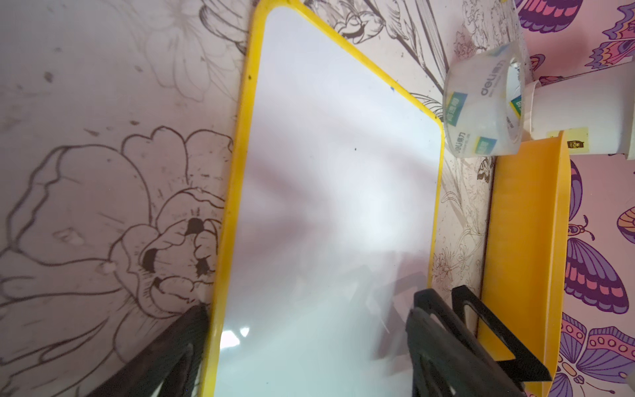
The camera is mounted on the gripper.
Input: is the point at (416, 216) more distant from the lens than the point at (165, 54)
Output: Yes.
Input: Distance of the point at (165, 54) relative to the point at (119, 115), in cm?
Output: 2.7
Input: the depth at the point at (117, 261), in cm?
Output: 7.8
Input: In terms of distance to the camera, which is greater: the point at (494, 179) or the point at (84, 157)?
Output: point at (494, 179)
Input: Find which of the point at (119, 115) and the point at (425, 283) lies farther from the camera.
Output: point at (425, 283)
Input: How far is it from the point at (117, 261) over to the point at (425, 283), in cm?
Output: 24.4
